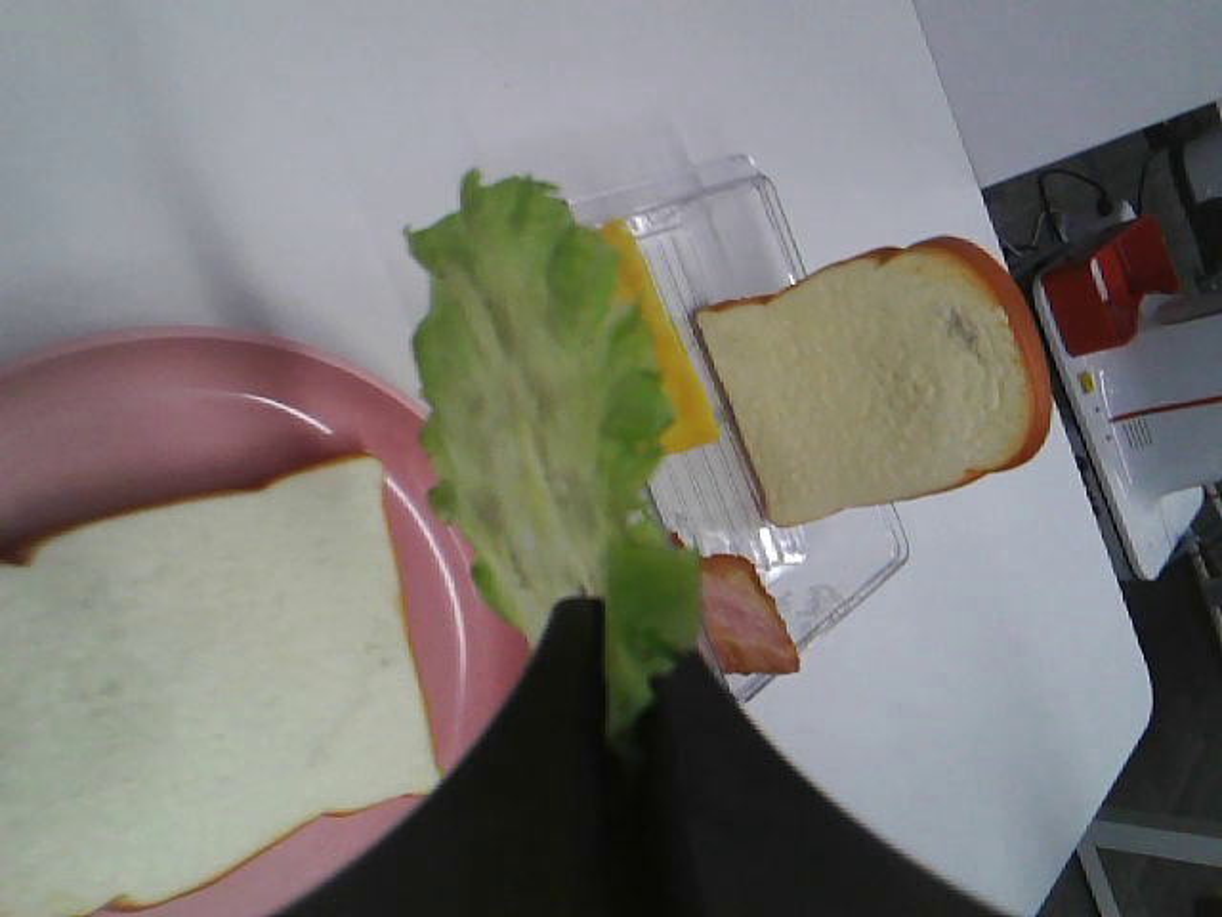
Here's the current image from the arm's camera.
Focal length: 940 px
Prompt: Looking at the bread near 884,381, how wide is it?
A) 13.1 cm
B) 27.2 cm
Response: A

